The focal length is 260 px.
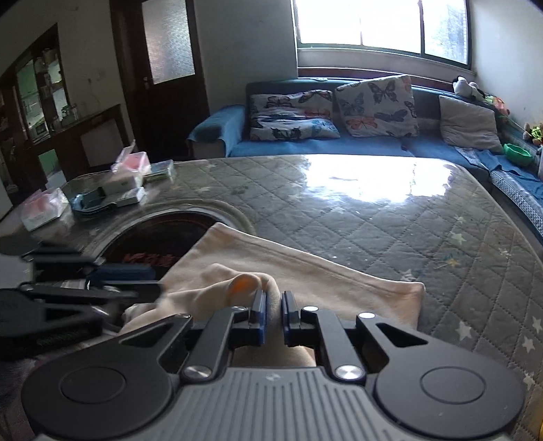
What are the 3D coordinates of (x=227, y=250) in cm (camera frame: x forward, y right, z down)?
(32.3, -5.5, 3.8)

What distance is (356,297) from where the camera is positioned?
9.52 inches

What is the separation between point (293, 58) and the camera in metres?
1.74

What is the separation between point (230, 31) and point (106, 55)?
4.076 ft

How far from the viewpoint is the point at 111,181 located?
46.9 cm

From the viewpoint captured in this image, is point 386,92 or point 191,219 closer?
point 191,219

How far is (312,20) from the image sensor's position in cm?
201.7

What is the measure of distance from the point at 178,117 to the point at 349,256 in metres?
2.40

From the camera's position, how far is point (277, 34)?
64.30 inches

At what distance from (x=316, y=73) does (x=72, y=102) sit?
2518 millimetres

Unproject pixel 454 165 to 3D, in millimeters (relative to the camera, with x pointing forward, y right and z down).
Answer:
(489, 433, -137)

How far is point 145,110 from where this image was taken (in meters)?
2.22

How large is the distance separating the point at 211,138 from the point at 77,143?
198.1 centimetres

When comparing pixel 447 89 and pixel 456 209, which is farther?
pixel 447 89

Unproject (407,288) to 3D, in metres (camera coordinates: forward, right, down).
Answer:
(0.228, 0.138, 0.067)

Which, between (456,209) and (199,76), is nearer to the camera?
(456,209)

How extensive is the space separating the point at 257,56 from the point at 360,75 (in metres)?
0.89

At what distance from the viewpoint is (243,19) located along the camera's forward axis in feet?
5.12

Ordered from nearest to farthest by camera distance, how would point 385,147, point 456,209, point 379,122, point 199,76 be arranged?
1. point 456,209
2. point 385,147
3. point 379,122
4. point 199,76

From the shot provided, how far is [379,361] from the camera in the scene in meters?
0.06

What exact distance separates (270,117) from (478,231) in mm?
1599

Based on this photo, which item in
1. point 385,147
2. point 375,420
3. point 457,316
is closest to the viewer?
point 375,420

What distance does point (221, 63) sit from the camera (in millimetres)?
1785
